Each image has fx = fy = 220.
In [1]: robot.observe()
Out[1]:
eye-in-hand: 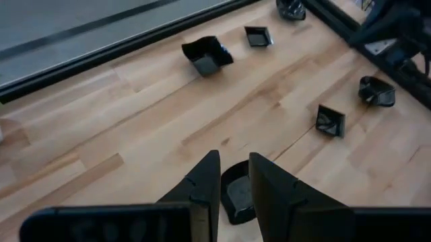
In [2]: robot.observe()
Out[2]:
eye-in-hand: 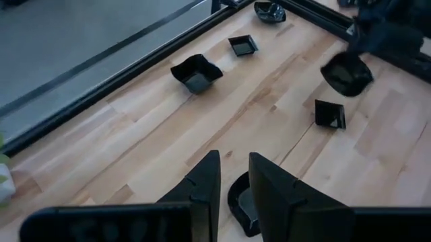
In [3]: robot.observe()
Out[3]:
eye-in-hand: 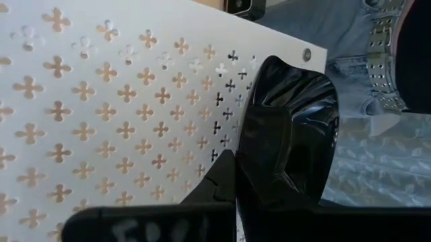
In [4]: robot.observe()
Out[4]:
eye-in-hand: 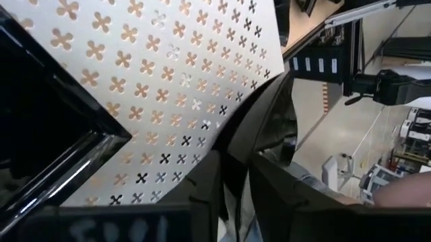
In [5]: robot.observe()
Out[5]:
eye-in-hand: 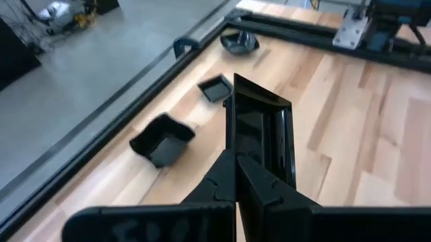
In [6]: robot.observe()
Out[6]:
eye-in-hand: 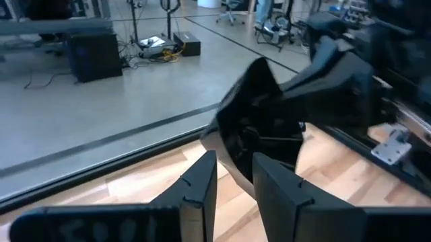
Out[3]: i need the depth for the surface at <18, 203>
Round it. 8 centimetres.
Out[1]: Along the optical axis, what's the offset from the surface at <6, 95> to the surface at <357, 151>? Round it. 8 centimetres.
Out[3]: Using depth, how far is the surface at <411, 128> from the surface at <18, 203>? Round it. 189 centimetres.
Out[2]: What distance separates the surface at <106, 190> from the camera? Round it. 37 centimetres.
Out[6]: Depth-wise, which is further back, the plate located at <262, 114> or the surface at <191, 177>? The plate located at <262, 114>.
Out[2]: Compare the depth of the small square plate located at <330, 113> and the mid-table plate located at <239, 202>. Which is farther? The small square plate.
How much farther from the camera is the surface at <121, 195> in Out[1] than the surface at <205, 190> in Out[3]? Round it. 27 centimetres.
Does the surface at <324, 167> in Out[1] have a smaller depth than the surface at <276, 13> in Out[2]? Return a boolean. True
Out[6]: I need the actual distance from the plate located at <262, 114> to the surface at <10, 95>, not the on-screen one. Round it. 285 centimetres.
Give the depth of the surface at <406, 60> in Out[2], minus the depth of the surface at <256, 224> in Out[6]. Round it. 14 centimetres.
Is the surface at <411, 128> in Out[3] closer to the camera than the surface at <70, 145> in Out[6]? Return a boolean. True
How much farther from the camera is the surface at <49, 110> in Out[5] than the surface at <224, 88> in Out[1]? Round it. 134 centimetres.
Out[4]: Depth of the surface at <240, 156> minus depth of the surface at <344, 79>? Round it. -55 centimetres.
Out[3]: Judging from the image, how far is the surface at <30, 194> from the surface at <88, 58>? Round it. 5 centimetres.
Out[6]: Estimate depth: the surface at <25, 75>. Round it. 243 centimetres.
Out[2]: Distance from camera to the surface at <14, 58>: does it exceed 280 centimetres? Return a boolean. False
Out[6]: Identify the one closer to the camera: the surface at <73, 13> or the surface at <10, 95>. The surface at <10, 95>.
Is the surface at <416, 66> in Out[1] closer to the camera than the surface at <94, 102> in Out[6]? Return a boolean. True
